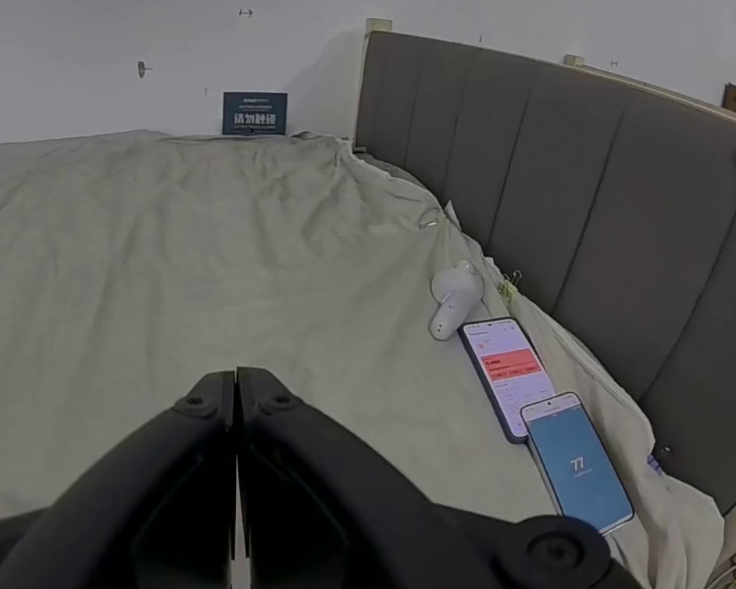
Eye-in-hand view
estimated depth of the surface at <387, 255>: 0.64 meters
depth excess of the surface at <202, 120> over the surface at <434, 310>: 0.49 meters
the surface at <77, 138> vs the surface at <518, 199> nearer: the surface at <518, 199>
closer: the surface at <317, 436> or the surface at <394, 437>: the surface at <317, 436>
